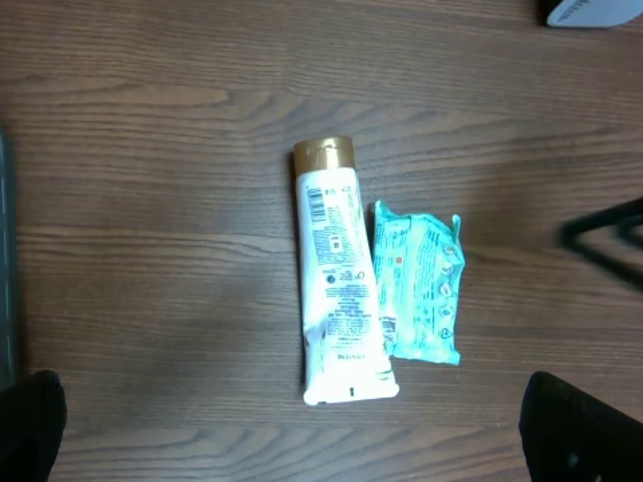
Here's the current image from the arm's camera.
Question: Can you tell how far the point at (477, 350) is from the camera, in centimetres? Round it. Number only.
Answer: 40

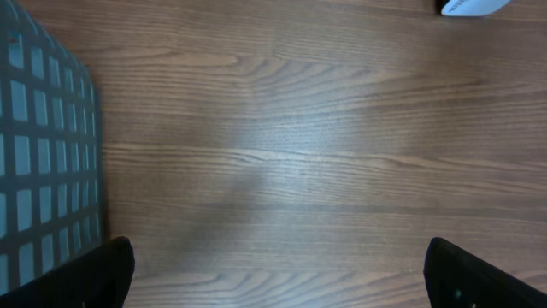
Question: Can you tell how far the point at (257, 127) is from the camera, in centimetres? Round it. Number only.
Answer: 37

